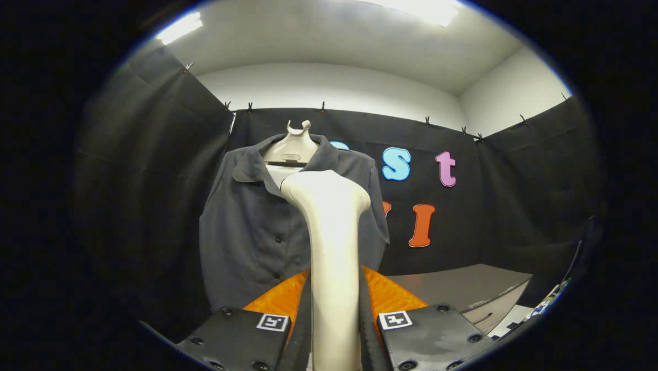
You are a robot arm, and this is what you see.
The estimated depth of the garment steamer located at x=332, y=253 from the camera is 12 centimetres.
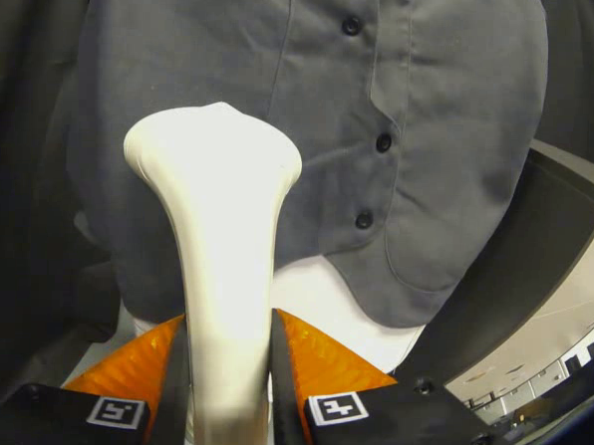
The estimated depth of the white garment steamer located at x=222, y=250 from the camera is 13 centimetres.
